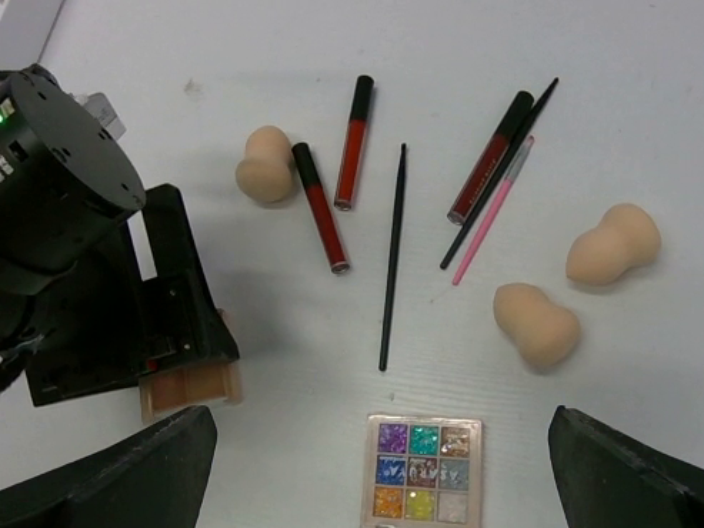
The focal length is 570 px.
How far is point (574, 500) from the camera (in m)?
0.128
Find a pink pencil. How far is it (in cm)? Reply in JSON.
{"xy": [517, 163], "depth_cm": 37.8}
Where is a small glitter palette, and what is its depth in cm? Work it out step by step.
Pixel: (421, 481)
Endpoints: (365, 474), (480, 480)
Apparent span = sqrt((480 - 365)**2 + (480 - 474)**2) = 115 px
Real span ~ 6.9 cm
Depth = focal length * real span / apparent span = 570 * 6.9 / 115 = 34.2 cm
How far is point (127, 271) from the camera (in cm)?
27.1
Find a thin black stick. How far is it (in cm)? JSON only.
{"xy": [400, 179], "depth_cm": 39.1}
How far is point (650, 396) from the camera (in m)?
0.326
